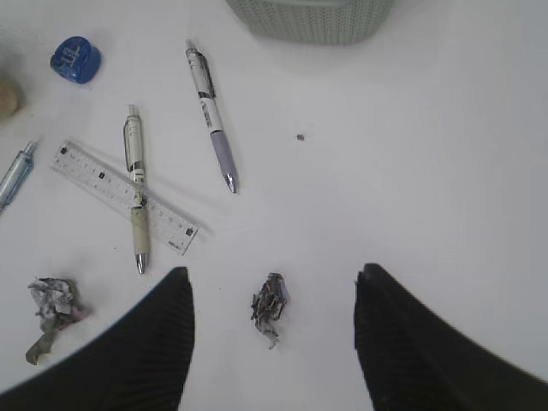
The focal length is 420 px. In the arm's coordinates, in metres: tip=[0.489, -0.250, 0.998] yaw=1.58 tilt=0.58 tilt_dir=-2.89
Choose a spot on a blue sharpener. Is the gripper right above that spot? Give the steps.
Blue sharpener: at (74, 60)
Where the gripper would land: (309, 257)
Error right in the image ≈ -0.209 m
Error up in the image ≈ 0.177 m
Image right, in the arm's axes = (cos(yaw), sin(yaw)) = (cos(1.58), sin(1.58)) = (-0.009, 1.000)
Image up, in the arm's axes = (-sin(yaw), cos(yaw)) = (-1.000, -0.009)
Move = error right × image right + error up × image up = -0.209 × (-0.009, 1.000) + 0.177 × (-1.000, -0.009) = (-0.175, -0.211) m
New position = tip + move = (0.489, -0.250) + (-0.175, -0.211) = (0.314, -0.461) m
Distance to move = √((-0.175)² + (-0.211)²) = 0.274 m
Lined up (within 0.02 m)? 0.274 ≥ 0.02, so no
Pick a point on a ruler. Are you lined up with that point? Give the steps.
Ruler: at (172, 227)
Where the gripper would land: (309, 257)
Error right in the image ≈ -0.109 m
Error up in the image ≈ 0.024 m
Image right, in the arm's axes = (cos(yaw), sin(yaw)) = (cos(1.58), sin(1.58)) = (-0.009, 1.000)
Image up, in the arm's axes = (-sin(yaw), cos(yaw)) = (-1.000, -0.009)
Move = error right × image right + error up × image up = -0.109 × (-0.009, 1.000) + 0.024 × (-1.000, -0.009) = (-0.023, -0.109) m
New position = tip + move = (0.489, -0.250) + (-0.023, -0.109) = (0.466, -0.359) m
Distance to move = √((-0.023)² + (-0.109)²) = 0.111 m
Lined up (within 0.02 m)? 0.111 ≥ 0.02, so no
